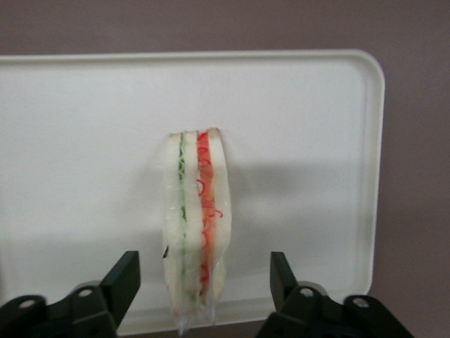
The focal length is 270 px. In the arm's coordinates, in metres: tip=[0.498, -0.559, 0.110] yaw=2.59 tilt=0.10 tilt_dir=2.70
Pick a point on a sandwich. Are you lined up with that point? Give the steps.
Sandwich: at (195, 218)
Where the gripper would land: (204, 237)
Gap right in the picture: about -0.006 m
Gap up in the picture: about 0.013 m
Picture right, in the arm's axes = (cos(yaw), sin(yaw)) = (cos(2.59), sin(2.59)) = (-0.852, 0.524)
Picture up, in the arm's axes = (-sin(yaw), cos(yaw)) = (-0.524, -0.852)
Move = gap right * picture right + gap up * picture up = -0.006 * (-0.852, 0.524) + 0.013 * (-0.524, -0.852) = (-0.002, -0.014) m
Goal = tip + move = (0.498, -0.559) + (-0.002, -0.014) = (0.496, -0.573) m
Distance to move = sqrt((-0.002)^2 + (-0.014)^2) = 0.014 m
Lined up (within 0.02 m)? 0.014 < 0.02, so yes
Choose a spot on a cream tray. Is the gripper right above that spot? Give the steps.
Cream tray: at (84, 141)
Where the gripper would land: (204, 237)
Gap right in the picture: about -0.104 m
Gap up in the picture: about 0.068 m
Picture right, in the arm's axes = (cos(yaw), sin(yaw)) = (cos(2.59), sin(2.59)) = (-0.852, 0.524)
Picture up, in the arm's axes = (-sin(yaw), cos(yaw)) = (-0.524, -0.852)
Move = gap right * picture right + gap up * picture up = -0.104 * (-0.852, 0.524) + 0.068 * (-0.524, -0.852) = (0.053, -0.112) m
Goal = tip + move = (0.498, -0.559) + (0.053, -0.112) = (0.551, -0.671) m
Distance to move = sqrt(0.053^2 + (-0.112)^2) = 0.124 m
Lined up (within 0.02 m)? 0.124 >= 0.02, so no
